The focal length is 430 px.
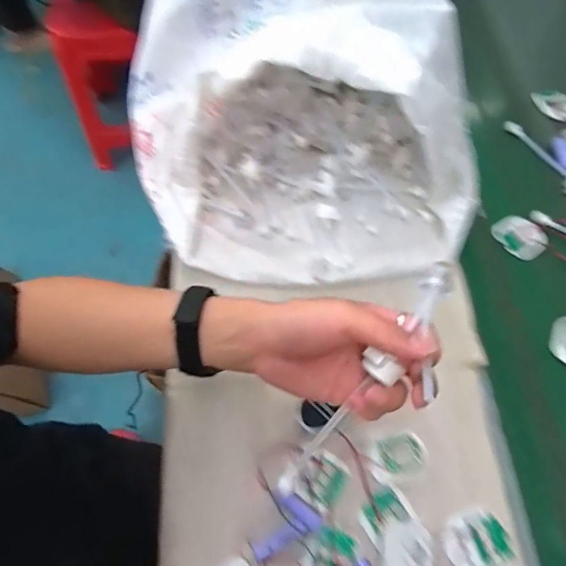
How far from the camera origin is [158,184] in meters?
0.51

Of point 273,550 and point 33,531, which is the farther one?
point 33,531

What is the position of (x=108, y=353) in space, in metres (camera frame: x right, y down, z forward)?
(-0.146, 0.058, 0.369)

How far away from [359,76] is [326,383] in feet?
0.86

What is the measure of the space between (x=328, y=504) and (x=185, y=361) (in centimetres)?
20.4

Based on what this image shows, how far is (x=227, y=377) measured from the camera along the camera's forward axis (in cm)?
47.0

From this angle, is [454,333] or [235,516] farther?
[454,333]

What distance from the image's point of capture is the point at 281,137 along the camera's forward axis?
56.1cm

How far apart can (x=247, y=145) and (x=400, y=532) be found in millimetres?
470

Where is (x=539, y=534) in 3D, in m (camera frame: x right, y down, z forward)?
(0.297, 0.290, 0.516)

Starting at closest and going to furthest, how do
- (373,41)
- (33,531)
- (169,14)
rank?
(373,41) → (33,531) → (169,14)

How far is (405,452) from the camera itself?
0.45m

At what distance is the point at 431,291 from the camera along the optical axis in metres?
0.32

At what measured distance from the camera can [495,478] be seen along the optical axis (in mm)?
438

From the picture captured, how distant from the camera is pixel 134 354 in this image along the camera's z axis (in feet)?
1.19

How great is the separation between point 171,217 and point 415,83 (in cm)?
29.7

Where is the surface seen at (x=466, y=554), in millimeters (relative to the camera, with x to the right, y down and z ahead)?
(167, 246, 408)

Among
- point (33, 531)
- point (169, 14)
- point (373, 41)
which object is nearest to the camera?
point (373, 41)

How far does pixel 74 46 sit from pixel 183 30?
106.8cm

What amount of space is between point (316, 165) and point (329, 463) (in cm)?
36.8

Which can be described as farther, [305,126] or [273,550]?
[305,126]

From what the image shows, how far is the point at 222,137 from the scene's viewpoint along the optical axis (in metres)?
0.62

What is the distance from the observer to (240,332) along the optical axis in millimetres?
323
